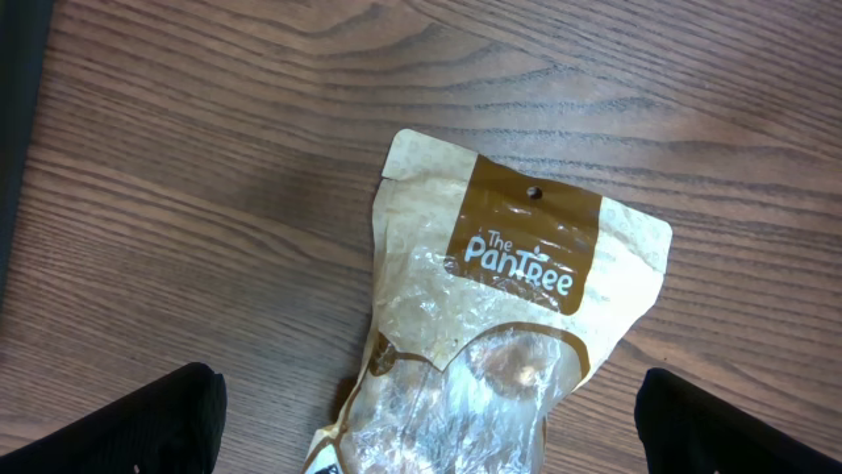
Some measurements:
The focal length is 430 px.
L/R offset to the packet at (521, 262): 5 cm right
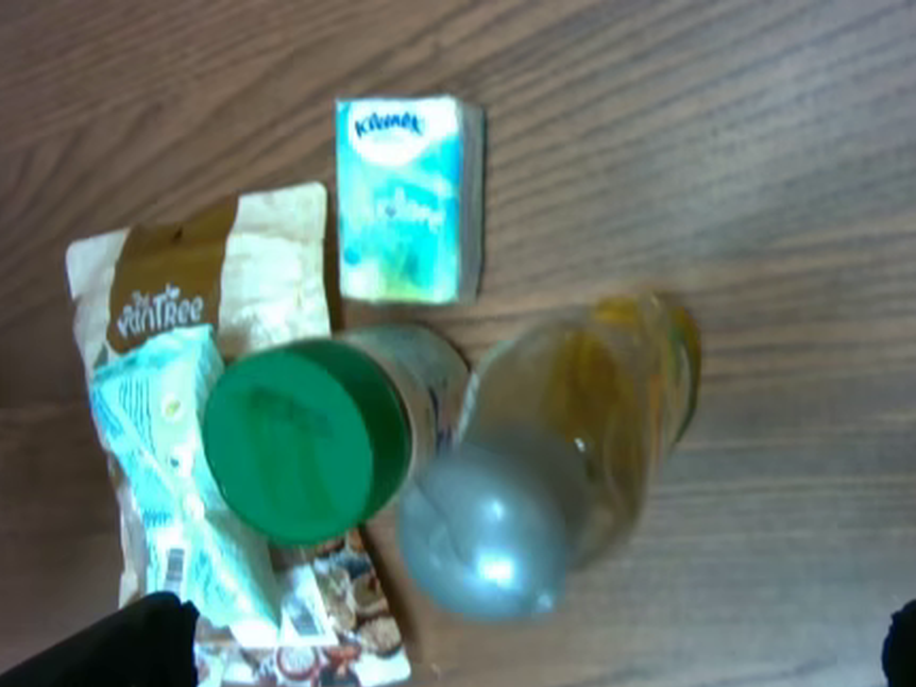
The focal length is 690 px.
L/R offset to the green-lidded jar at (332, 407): 7 cm left
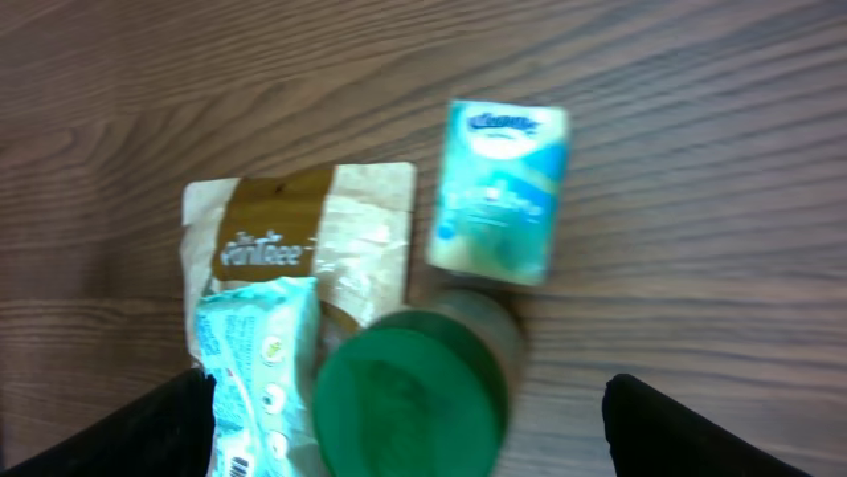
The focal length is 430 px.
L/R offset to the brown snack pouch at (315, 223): 5 cm left
